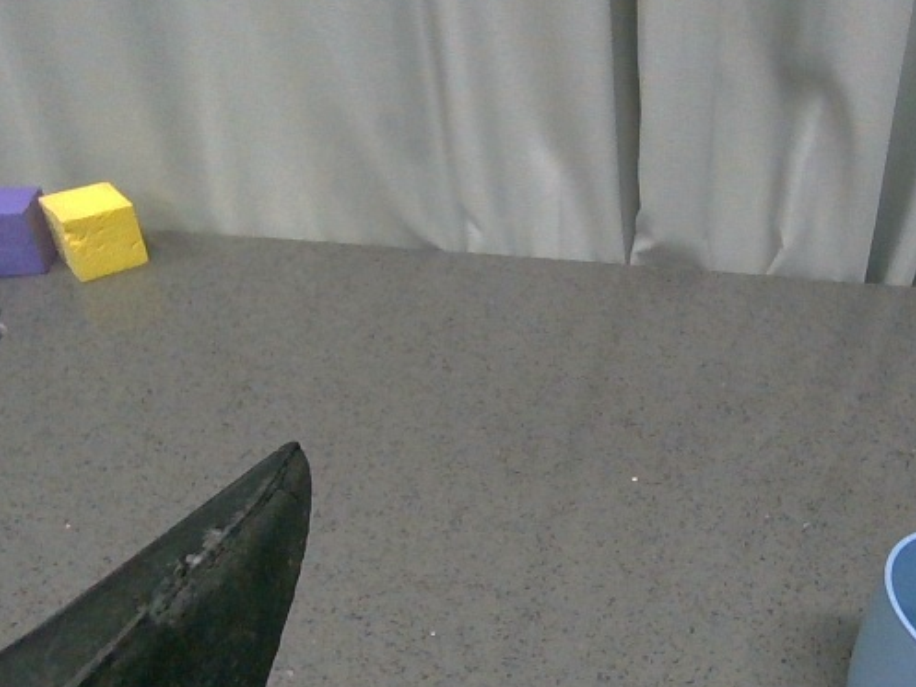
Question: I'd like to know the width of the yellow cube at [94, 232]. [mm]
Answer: 67

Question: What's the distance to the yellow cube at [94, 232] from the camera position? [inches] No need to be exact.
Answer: 25

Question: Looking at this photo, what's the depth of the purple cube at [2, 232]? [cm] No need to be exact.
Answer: 62

